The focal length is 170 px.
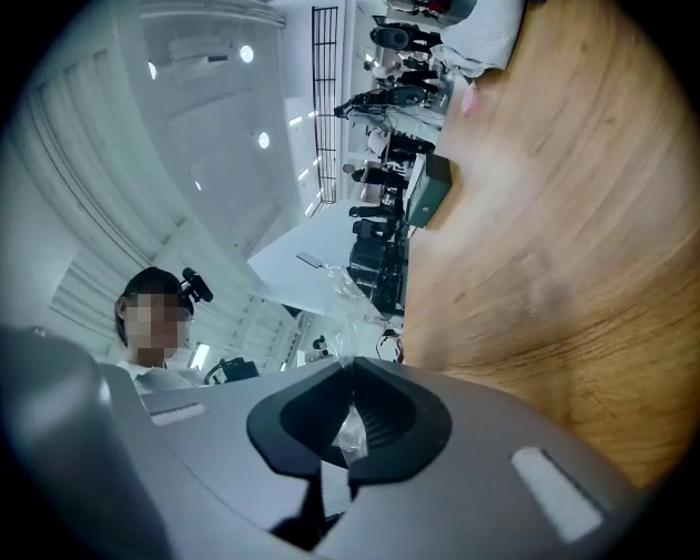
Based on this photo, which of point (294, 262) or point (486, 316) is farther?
point (294, 262)

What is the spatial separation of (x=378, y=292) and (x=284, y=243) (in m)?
3.586

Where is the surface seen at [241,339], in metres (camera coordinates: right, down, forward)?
(-2.009, 1.109, 2.712)

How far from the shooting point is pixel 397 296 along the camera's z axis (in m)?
1.143

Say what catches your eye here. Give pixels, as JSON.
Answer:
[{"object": "bag", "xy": [343, 312]}]

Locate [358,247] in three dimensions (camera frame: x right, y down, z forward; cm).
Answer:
(18.1, -65.9, 338.9)

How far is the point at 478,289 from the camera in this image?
9.40 inches

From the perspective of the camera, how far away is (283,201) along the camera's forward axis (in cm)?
667.8

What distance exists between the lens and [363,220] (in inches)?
133.95

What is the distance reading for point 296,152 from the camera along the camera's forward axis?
537.8 centimetres

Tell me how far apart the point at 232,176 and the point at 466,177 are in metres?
6.321

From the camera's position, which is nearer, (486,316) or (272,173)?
(486,316)

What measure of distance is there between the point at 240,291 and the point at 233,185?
13.567 feet

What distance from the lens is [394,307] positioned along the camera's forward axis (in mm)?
1103

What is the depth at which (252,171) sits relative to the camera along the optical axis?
478.3cm

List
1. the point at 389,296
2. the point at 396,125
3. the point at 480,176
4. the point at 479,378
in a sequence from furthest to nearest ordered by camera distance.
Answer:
1. the point at 396,125
2. the point at 389,296
3. the point at 480,176
4. the point at 479,378

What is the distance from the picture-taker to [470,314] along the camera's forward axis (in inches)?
9.70

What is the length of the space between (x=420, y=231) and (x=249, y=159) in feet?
21.398
